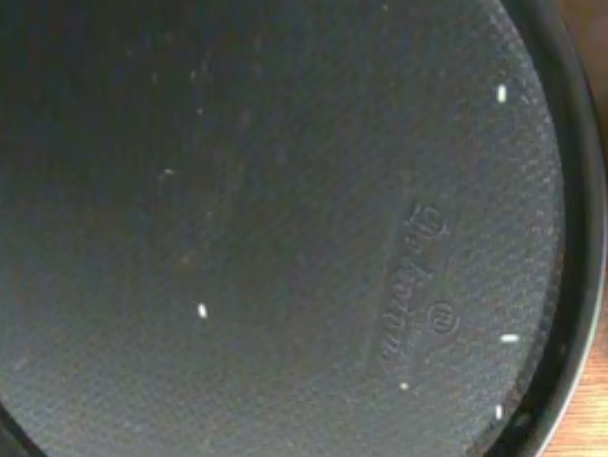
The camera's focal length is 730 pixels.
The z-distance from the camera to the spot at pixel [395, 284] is 310 mm.
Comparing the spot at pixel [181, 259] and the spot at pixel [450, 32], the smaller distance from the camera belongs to the spot at pixel [450, 32].
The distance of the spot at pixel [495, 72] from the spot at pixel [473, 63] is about 10 mm.
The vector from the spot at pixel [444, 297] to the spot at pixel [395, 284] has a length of 22 mm.
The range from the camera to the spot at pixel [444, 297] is 303 mm.
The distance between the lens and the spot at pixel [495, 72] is 287 mm.
